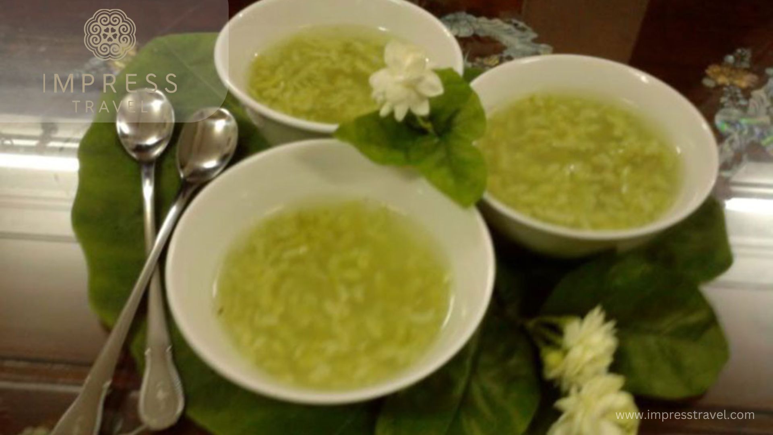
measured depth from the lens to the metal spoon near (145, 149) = 44.9 centimetres
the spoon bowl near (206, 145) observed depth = 44.8 centimetres
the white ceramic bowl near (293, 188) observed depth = 41.7 centimetres
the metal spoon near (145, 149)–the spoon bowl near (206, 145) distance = 2.5 centimetres
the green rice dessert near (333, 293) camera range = 39.3 centimetres
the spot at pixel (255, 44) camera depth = 47.1 centimetres
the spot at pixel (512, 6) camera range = 55.5 centimetres
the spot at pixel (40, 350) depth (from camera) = 39.7 centimetres
